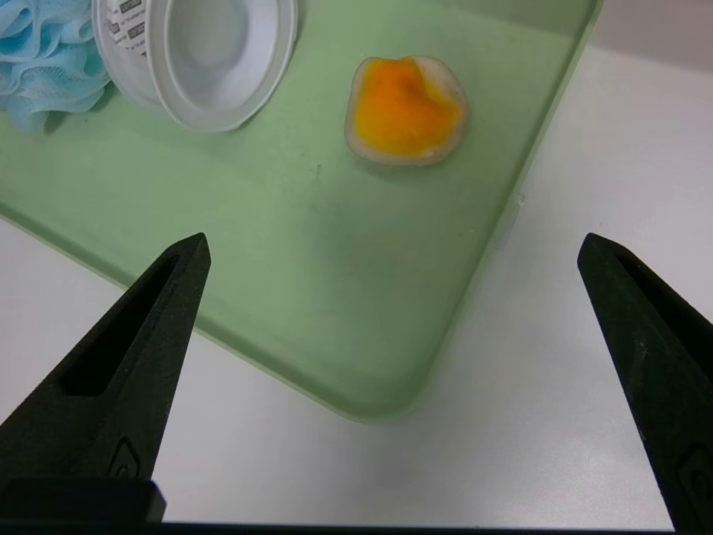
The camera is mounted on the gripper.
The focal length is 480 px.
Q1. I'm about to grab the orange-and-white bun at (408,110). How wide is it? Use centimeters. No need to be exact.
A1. 6cm.

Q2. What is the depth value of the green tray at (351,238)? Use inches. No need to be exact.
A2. 11in.

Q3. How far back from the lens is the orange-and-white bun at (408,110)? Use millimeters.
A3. 227mm.

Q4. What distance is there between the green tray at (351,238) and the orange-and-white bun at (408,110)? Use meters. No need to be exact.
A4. 0.08m.

